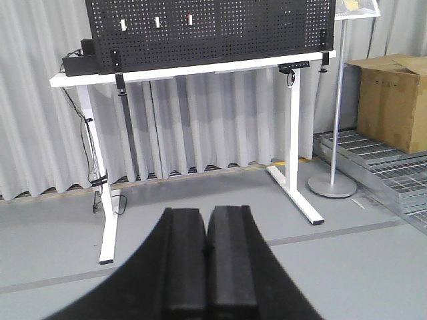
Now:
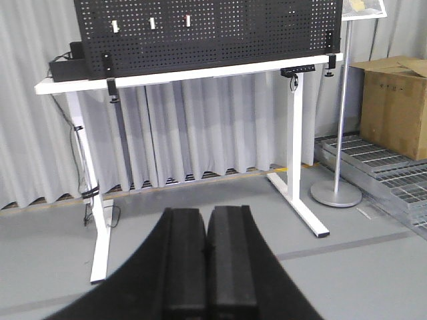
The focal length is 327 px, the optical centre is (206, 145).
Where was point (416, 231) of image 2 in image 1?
[407, 220]
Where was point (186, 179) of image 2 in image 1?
[189, 171]
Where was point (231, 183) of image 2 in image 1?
[233, 175]
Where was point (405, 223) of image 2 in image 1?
[397, 212]
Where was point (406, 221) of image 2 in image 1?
[398, 210]
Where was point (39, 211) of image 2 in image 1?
[50, 199]
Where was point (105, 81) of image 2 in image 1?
[114, 75]
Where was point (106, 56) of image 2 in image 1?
[115, 52]
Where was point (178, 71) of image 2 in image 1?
[181, 67]
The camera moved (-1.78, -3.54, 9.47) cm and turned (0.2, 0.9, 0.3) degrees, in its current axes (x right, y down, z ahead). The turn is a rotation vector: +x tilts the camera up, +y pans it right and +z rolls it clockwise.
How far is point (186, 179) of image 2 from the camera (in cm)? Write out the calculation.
Match in image 1: (189, 171)
Lens distortion: small
Corrected for the turn = (189, 171) rotated by (-0.2, -0.9, -0.3) degrees = (184, 172)
Parallax in y = 172 − 179 = -7 px, too small to triangulate
Depth ≈ 214.2 cm
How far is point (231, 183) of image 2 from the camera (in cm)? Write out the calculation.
Match in image 1: (233, 175)
Lens distortion: small
Corrected for the turn = (233, 175) rotated by (-0.2, -0.9, -0.3) degrees = (228, 176)
Parallax in y = 176 − 183 = -7 px, too small to triangulate
Depth ≈ 211.4 cm
